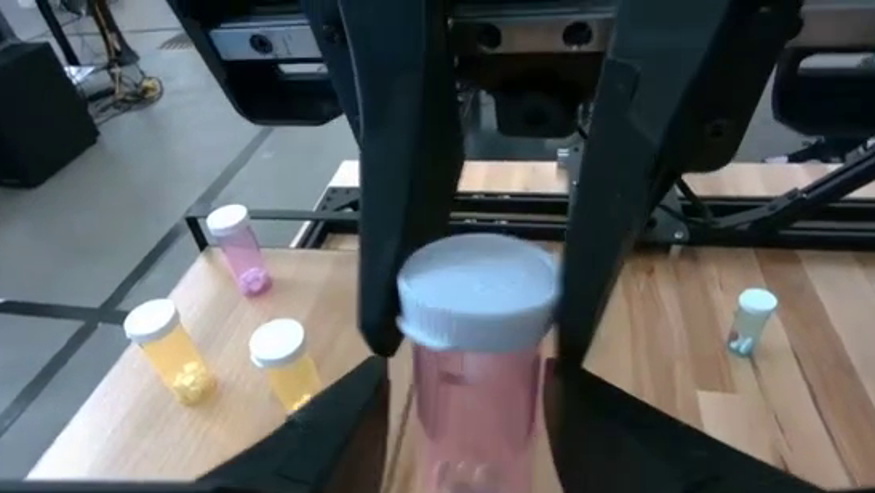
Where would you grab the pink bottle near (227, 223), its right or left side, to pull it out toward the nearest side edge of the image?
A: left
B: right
A: left
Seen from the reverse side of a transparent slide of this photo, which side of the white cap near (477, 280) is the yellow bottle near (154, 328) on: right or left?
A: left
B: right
B: right
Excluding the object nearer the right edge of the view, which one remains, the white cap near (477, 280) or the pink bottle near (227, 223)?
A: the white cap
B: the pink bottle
B: the pink bottle
